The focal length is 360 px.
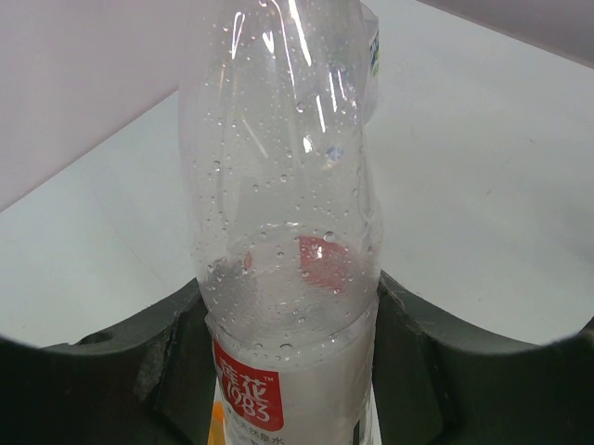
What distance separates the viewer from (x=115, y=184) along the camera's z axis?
60.0cm

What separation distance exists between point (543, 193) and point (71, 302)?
64.7cm

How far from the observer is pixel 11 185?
24.01 inches

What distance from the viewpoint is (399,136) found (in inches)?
20.99

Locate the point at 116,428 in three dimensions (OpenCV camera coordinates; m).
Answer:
(-0.031, 0.034, 0.060)

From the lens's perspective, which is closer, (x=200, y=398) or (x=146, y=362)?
(x=146, y=362)

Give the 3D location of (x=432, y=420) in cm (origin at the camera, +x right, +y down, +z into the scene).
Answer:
(2.6, 3.9, 7.1)

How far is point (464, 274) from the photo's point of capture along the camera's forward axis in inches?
16.51

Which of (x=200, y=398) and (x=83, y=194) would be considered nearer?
(x=200, y=398)

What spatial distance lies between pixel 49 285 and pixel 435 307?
598 millimetres

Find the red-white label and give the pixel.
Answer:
(252, 391)

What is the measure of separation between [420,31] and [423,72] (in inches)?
4.25

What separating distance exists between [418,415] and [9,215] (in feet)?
2.47

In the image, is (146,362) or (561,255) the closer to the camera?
(146,362)

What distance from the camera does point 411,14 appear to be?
667 millimetres

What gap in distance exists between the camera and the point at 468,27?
2.041ft

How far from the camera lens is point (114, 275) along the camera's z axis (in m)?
0.51

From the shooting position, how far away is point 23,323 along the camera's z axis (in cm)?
50.6
